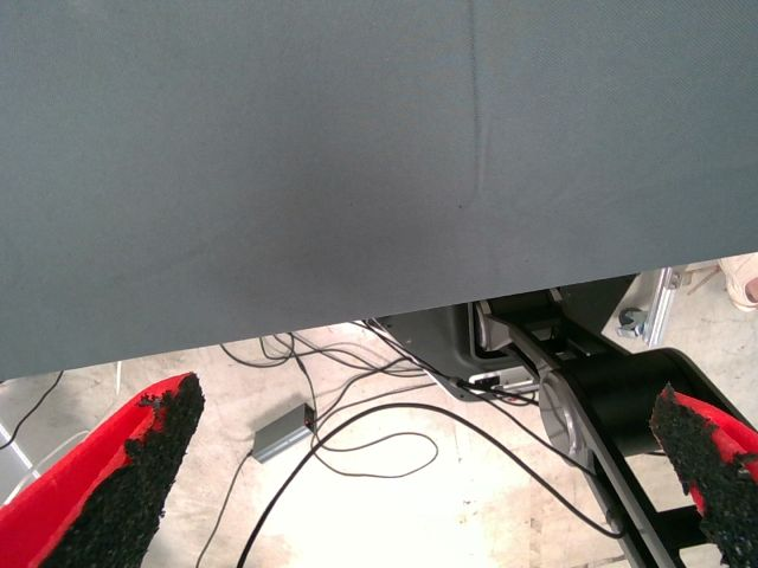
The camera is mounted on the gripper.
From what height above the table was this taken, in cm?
23.6 centimetres
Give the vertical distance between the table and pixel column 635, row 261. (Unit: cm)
0.0 centimetres
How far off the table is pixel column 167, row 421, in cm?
17.2 centimetres
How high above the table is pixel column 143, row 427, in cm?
17.6 centimetres
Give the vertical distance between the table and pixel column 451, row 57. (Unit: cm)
0.0 centimetres
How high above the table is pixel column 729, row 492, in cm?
19.5 centimetres
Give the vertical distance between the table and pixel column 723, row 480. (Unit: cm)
19.3 centimetres
